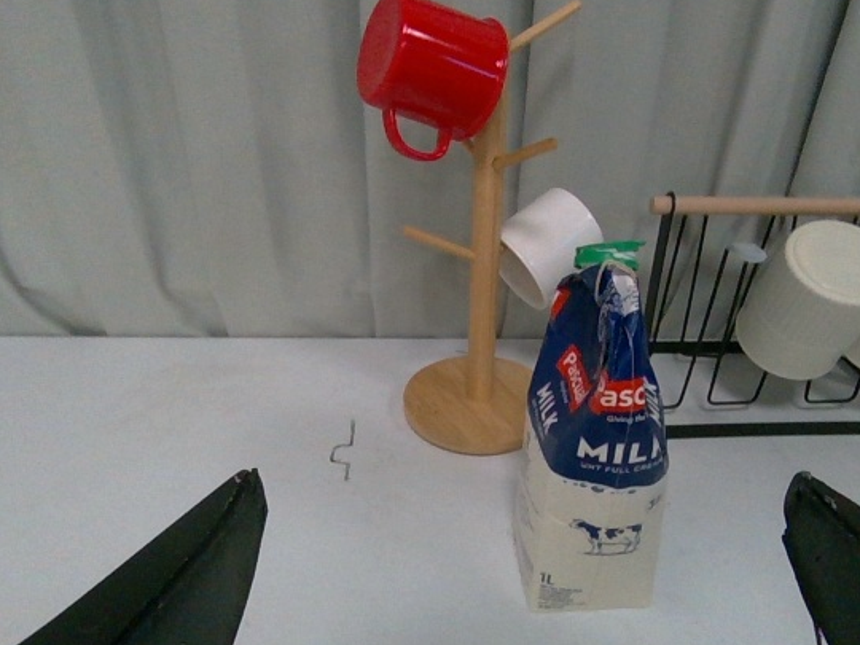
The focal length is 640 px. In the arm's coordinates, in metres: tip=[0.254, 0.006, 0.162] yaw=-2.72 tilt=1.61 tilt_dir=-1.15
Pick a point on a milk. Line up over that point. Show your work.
Milk: pixel (598, 446)
Going straight down, the gripper lands: below the image
Error right in the image: about 0.063 m
Error up in the image: about 0.157 m
Image right, in the arm's axes = (cos(yaw), sin(yaw)) = (cos(-2.72), sin(-2.72)) = (-0.912, -0.409)
Image up, in the arm's axes = (-sin(yaw), cos(yaw)) = (0.409, -0.912)
Move = error right * image right + error up * image up = 0.063 * (-0.912, -0.409) + 0.157 * (0.409, -0.912) = (0.007, -0.169) m
Target = tip + move = (0.254, 0.006) + (0.007, -0.169) = (0.261, -0.163) m
Length of the move = sqrt(0.007^2 + (-0.169)^2) = 0.169 m
Lined up before the move (within 0.02 m)? 0.169 >= 0.02, so no
